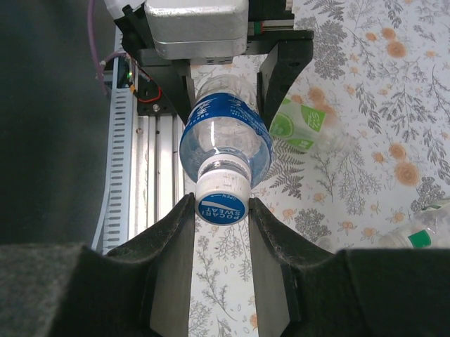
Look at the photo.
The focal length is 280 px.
The estimate for the length of the white cap at x=222, y=189 is 4.1 cm.
The white cap at x=222, y=189 measures 2.9 cm across.
The camera is separated from the green label at x=420, y=240 by 39.4 cm.
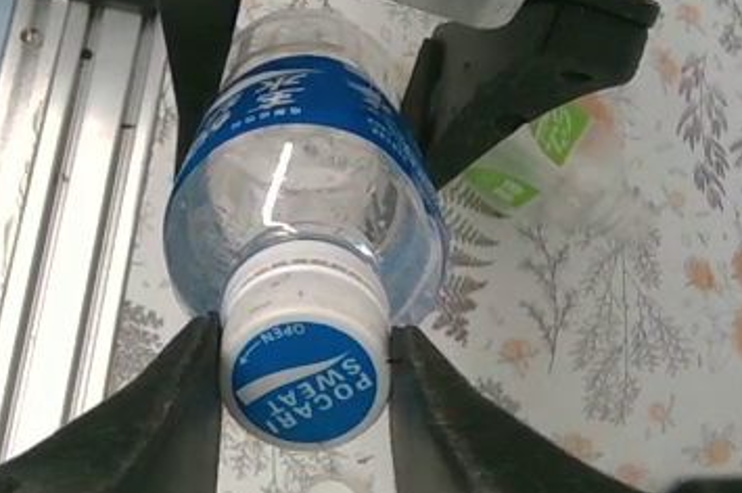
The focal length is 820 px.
The camera is separated from the bottle at x=306, y=235 by 15.1 cm.
